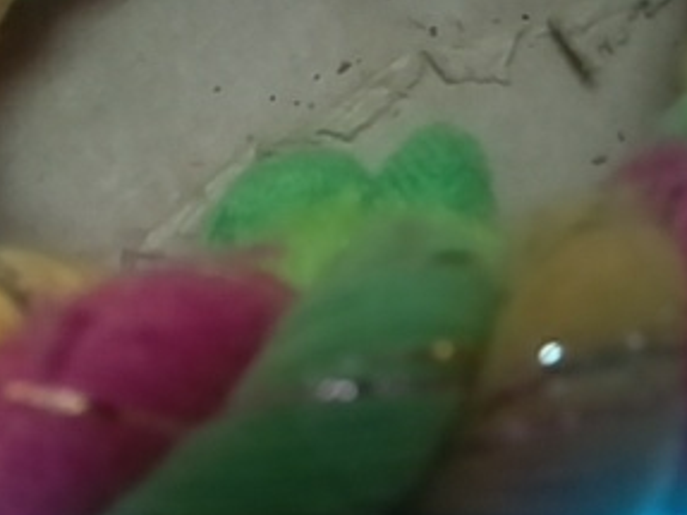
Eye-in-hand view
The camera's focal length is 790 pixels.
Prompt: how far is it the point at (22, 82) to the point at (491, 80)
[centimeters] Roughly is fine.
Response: 5

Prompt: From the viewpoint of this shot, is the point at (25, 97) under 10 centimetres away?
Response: yes

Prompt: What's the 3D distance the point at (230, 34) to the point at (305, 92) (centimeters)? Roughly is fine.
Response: 1

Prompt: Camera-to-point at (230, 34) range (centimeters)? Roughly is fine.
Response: 8

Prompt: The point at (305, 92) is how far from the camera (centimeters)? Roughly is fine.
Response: 8

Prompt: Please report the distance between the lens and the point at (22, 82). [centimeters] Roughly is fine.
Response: 8

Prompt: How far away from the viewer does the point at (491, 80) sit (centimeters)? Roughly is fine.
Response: 9

